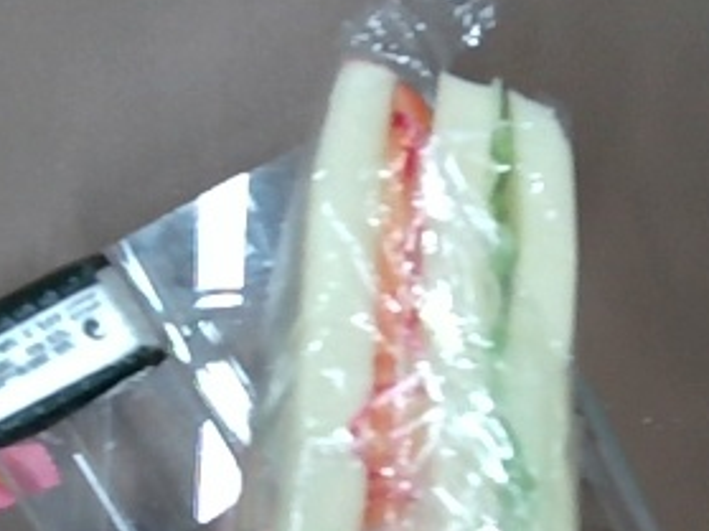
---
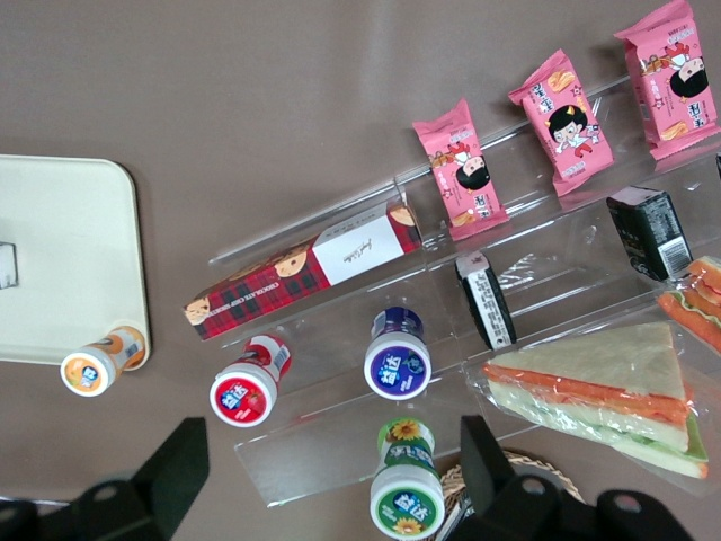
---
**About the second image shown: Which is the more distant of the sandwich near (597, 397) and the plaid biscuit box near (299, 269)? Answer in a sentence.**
Checking the sandwich near (597, 397) against the plaid biscuit box near (299, 269), the farther from the camera turns out to be the plaid biscuit box.

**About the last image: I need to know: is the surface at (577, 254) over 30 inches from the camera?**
no

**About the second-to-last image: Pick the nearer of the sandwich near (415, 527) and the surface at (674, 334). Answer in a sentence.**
Looking at the sandwich near (415, 527) and the surface at (674, 334), what sits nearer the lens is the sandwich near (415, 527).

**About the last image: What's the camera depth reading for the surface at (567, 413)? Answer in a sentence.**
The depth at the surface at (567, 413) is 12.3 inches.

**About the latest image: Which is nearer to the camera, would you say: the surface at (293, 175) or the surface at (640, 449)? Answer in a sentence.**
Of the surface at (293, 175) and the surface at (640, 449), nearest the camera position is the surface at (640, 449).

